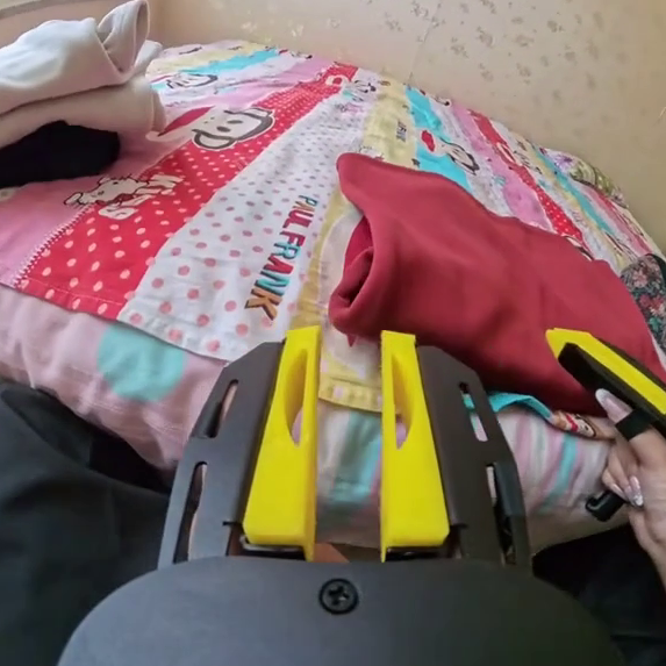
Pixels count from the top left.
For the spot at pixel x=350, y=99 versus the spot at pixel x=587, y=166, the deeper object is the spot at pixel x=587, y=166.
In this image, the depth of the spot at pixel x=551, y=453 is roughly 227 mm.
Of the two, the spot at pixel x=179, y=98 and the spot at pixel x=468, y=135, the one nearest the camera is the spot at pixel x=179, y=98.
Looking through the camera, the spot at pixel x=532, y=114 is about 1251 mm away.
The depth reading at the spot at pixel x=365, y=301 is 200 mm.
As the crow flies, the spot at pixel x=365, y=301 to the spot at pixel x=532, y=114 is 1799 mm.
